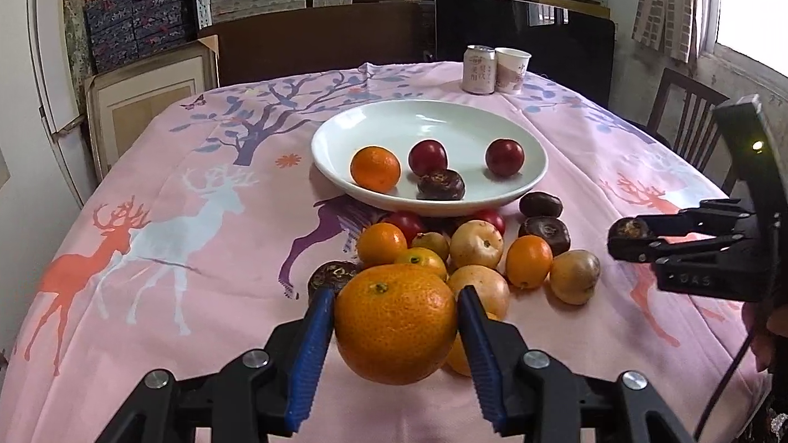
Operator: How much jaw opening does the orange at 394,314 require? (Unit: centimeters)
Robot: 4.0 centimeters
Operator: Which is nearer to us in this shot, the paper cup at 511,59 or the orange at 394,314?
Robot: The orange
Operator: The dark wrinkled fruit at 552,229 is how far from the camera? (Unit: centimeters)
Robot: 26.2 centimeters
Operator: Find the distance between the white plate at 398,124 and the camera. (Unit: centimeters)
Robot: 44.7 centimeters
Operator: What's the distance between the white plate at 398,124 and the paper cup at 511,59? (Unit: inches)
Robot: 12.1 inches
